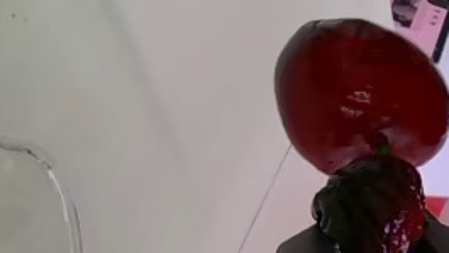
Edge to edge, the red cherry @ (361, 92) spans three centimetres.
